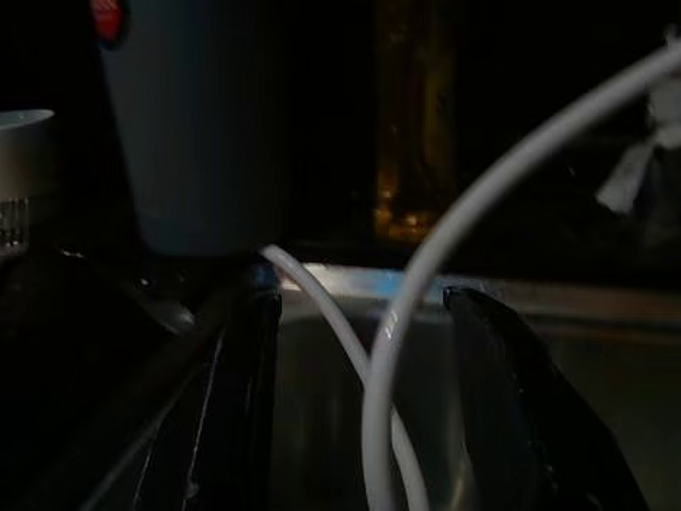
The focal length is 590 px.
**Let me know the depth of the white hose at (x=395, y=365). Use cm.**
22.7 centimetres.

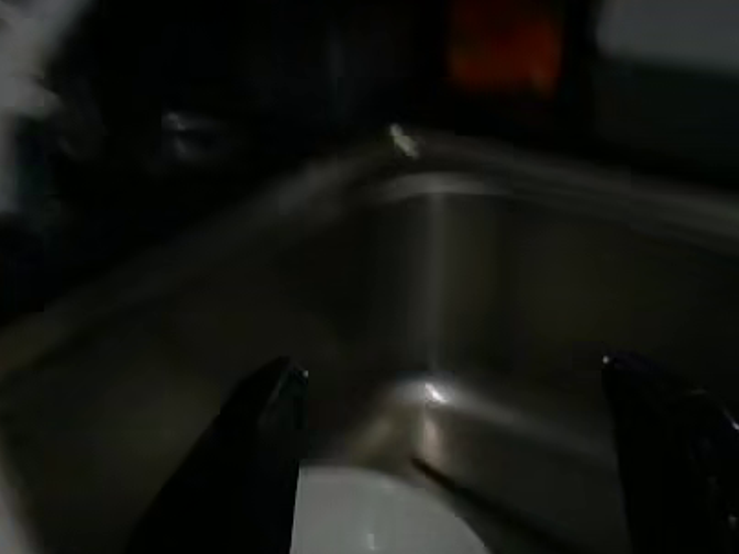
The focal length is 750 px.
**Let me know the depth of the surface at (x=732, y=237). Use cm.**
41.2 centimetres.

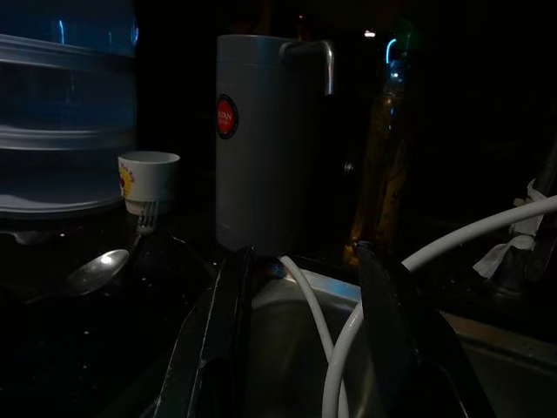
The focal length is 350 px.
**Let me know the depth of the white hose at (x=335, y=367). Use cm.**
24.4 centimetres.

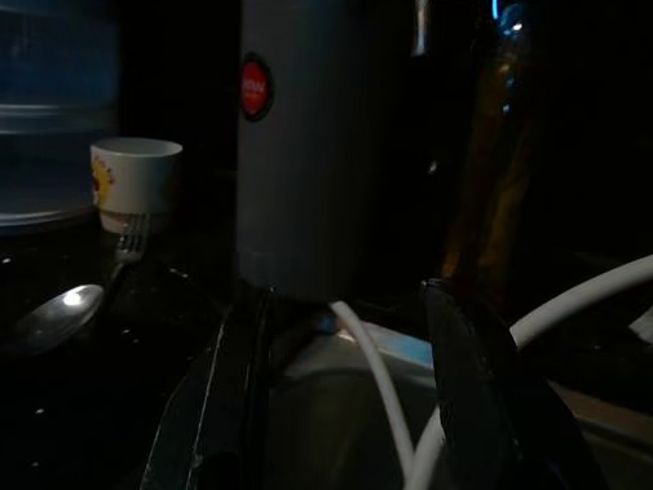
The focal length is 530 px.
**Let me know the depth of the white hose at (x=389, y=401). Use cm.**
38.1 centimetres.

